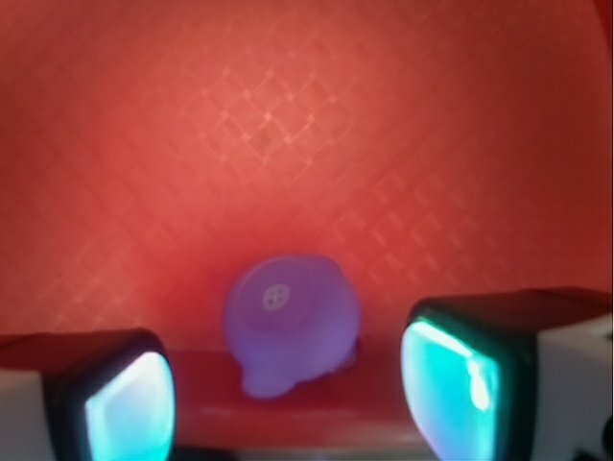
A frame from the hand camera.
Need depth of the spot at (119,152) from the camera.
8.8 centimeters.
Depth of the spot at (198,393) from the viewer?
7.9 centimeters.
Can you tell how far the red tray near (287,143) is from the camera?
9.1 centimeters.
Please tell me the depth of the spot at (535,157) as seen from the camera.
9.6 centimeters.
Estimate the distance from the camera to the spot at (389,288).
9.5 centimeters.
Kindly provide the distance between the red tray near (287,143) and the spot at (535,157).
8.0 centimeters.
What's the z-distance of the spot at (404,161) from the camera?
9.3 centimeters.
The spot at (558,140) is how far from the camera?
9.6 centimeters.
